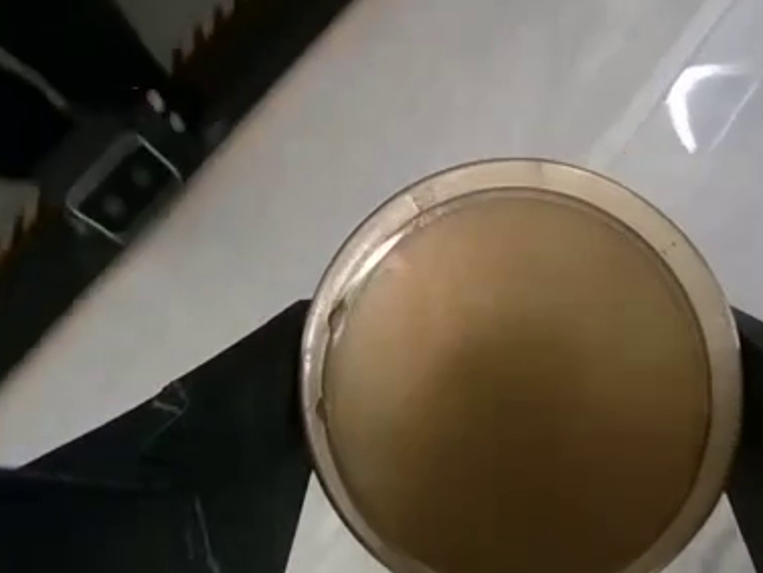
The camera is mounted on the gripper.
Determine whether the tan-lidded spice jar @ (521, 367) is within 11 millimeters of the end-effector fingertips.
No.
